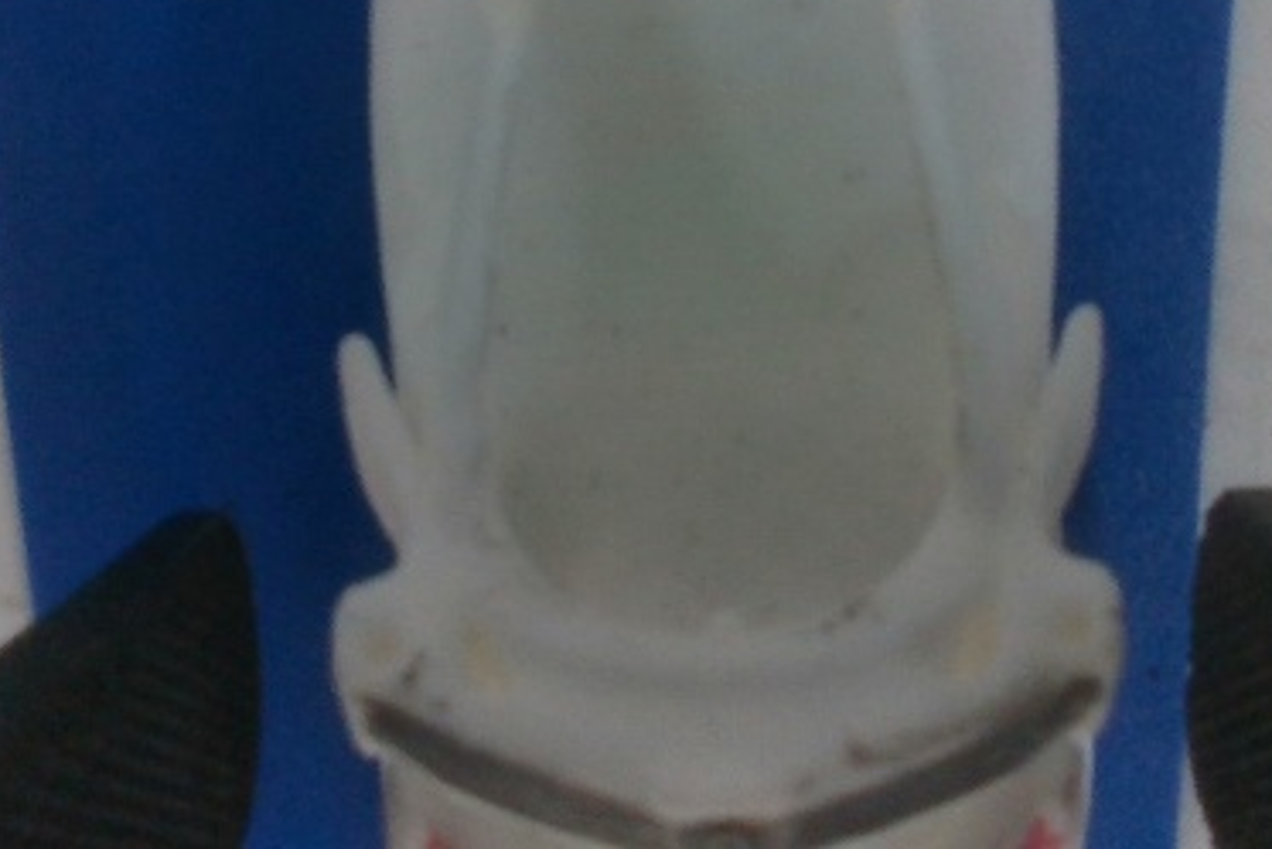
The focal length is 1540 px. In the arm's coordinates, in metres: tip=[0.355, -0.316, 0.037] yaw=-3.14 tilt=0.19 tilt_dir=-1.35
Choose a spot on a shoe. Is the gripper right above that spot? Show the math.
Shoe: pixel (721, 236)
Where the gripper would land: (734, 542)
Offset right in the picture ≈ 0.000 m
Offset up in the picture ≈ 0.026 m
Picture right, in the arm's axes = (cos(yaw), sin(yaw)) = (cos(-3.14), sin(-3.14)) = (-1.000, -0.002)
Picture up, in the arm's axes = (-sin(yaw), cos(yaw)) = (0.002, -1.000)
Move = offset right · picture right + offset up · picture up = 0.000 · (-1.000, -0.002) + 0.026 · (0.002, -1.000) = (0.000, -0.026) m
Target = tip + move = (0.355, -0.316) + (0.000, -0.026) = (0.355, -0.342) m
Distance to move = √(0.000² + (-0.026)²) = 0.026 m
Lined up (within 0.02 m)? 0.026 ≥ 0.02, so no
